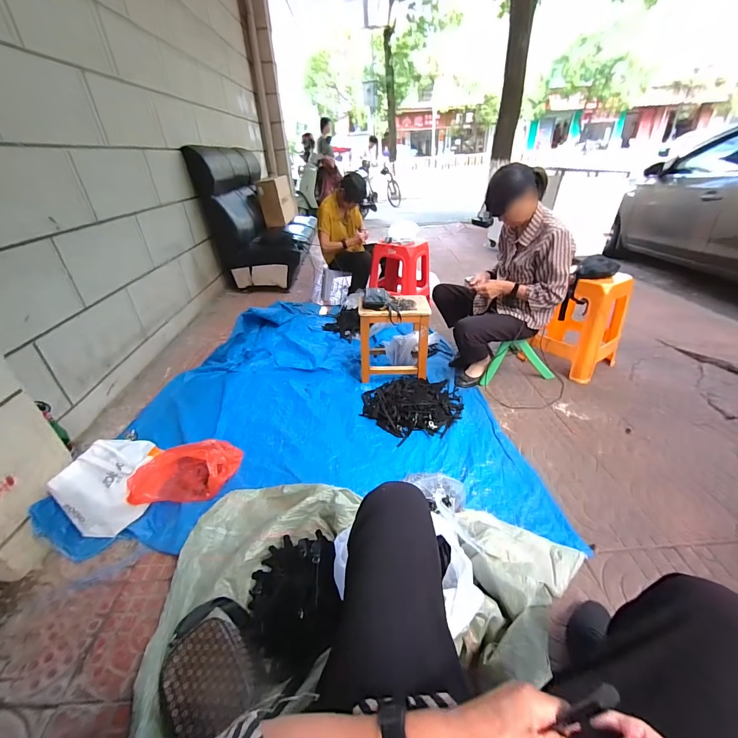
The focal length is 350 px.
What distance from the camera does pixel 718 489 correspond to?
105.6cm

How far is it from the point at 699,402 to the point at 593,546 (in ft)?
3.210

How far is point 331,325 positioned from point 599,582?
69.70 inches

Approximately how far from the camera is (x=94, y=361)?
143.2cm

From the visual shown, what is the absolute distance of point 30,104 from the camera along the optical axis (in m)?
1.219

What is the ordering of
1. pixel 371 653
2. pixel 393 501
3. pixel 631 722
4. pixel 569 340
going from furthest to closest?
pixel 569 340
pixel 393 501
pixel 371 653
pixel 631 722

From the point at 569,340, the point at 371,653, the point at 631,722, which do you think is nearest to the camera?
the point at 631,722

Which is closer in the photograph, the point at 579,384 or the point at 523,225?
the point at 523,225

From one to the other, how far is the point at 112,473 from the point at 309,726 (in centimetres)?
104.2

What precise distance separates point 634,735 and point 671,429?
1356 mm

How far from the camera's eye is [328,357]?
6.110 feet

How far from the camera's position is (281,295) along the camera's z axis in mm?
2735

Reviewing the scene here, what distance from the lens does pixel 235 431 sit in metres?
1.398

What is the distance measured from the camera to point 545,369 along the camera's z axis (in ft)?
5.482

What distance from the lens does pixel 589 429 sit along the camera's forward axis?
135.8 centimetres

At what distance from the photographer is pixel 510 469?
1.190 meters

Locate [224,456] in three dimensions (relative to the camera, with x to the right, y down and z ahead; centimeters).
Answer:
(-47.8, 28.9, 114.0)

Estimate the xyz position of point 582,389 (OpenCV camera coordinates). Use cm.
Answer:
(97.6, 9.4, 158.3)

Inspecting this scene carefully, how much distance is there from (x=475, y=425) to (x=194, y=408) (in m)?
1.194

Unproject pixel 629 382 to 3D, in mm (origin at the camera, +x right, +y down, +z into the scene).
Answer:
(1218, 64, 1617)

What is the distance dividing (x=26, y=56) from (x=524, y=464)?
2237 millimetres

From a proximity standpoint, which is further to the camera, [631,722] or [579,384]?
[579,384]

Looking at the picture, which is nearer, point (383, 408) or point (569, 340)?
point (383, 408)
